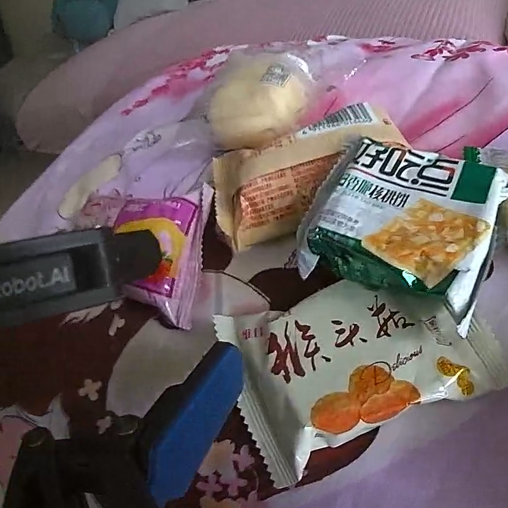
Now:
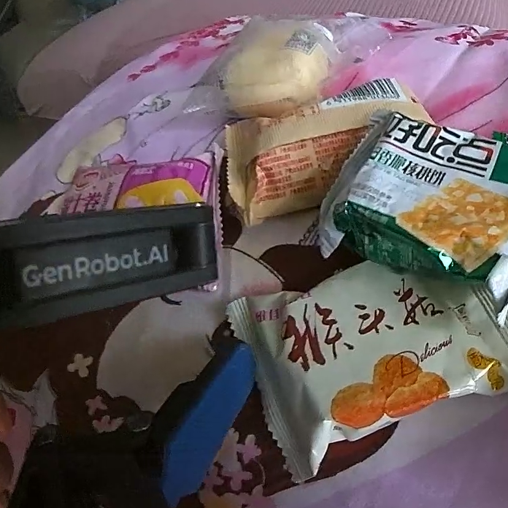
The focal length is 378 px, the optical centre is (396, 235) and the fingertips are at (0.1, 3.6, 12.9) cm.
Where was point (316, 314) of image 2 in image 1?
[296, 330]
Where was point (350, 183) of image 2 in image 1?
[321, 210]
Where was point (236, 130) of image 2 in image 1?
[222, 162]
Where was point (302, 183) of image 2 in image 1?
[284, 210]
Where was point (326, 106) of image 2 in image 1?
[302, 135]
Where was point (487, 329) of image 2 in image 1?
[457, 339]
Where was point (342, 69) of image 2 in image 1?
[318, 97]
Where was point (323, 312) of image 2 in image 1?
[302, 328]
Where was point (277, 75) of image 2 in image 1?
[256, 108]
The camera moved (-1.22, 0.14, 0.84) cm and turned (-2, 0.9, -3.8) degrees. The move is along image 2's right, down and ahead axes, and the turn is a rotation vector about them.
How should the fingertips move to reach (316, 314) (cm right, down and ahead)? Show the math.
Match in image 1: (296, 330)
Lens distortion: too large to triangulate
Depth by eye ≈ 10.9 cm
Right of the camera ≈ -2.4 cm
Down from the camera ≈ 2.4 cm
From the fingertips = (right, down, depth) − fingertips = (-2.4, 2.4, 10.9) − (0.1, 3.6, 12.9) = (-2.5, -1.2, -2.0) cm
Between the fingers? maybe
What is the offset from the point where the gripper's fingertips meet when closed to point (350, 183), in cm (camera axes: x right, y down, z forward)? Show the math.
Match in image 1: (321, 210)
Lens distortion: small
Without the rotation = (321, 210) rotated by (2, -0.9, 3.8) degrees = (317, 191)
Shift in x = 317 − 350 = -33 px
Pixels from centre = 317 − 396 = -79 px
Depth = (focal length × move right − pixels from centre × move ahead) ÷ shift = (378 × (-1.22) − (-79) × 0.84) ÷ (-33) = (-461.16 − (-66.36)) ÷ (-33) = -394.8 ÷ (-33) = 12.0 cm
Right of the camera = (x − centre x) × depth ÷ focal length = (350 − 396) × 12.0 ÷ 378 = -1.5 cm
Down from the camera = (y − centre y) × depth ÷ focal length = (183 − 235) × 12.0 ÷ 378 = -1.7 cm
From the fingertips = (right, down, depth) − fingertips = (-1.5, -1.7, 12.0) − (0.1, 3.6, 12.9) = (-1.6, -5.3, -0.9) cm
Between the fingers? no
